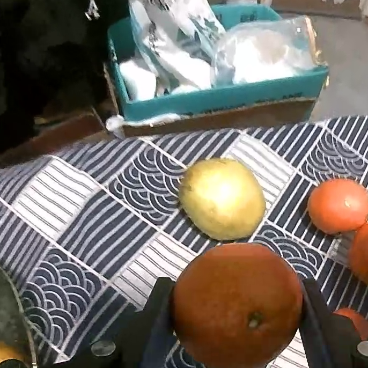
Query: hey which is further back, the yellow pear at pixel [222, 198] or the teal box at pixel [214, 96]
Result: The teal box.
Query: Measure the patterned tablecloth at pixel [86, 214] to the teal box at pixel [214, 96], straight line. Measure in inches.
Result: 10.7 in.
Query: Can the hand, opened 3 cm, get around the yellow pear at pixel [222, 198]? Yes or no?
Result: No.
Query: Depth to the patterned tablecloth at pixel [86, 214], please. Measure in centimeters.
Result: 28.7 cm.
